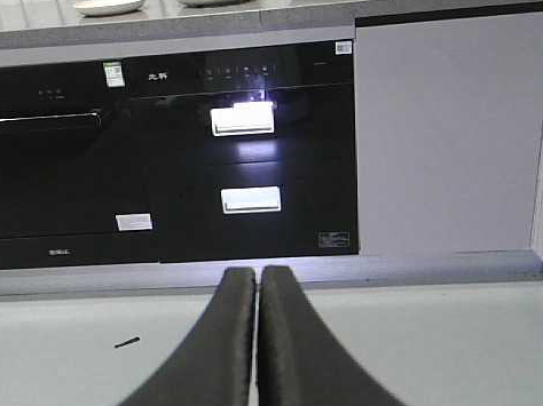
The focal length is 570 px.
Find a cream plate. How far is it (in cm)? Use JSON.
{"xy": [123, 4], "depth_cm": 148.3}
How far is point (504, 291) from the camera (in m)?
1.576
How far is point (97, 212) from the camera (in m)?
1.621
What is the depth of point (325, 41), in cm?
138.1
